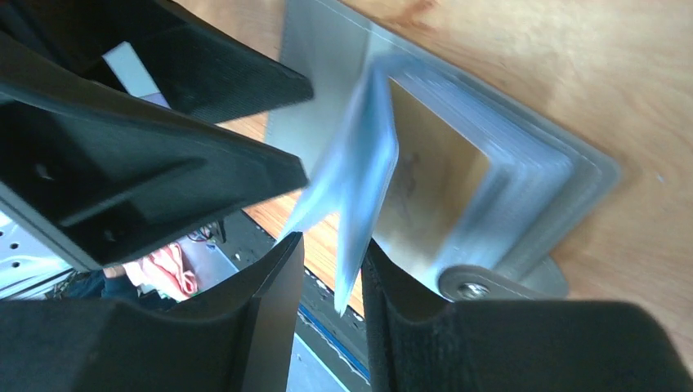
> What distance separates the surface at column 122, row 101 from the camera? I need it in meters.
About 0.103 m.
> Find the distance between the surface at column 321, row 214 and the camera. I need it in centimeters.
About 18.9 cm.
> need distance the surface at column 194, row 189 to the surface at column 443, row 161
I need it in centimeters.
About 9.5 cm.
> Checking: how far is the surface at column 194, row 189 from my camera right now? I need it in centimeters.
About 12.4 cm.
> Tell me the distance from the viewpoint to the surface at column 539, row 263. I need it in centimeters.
About 12.9 cm.
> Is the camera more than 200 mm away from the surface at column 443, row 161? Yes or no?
No.
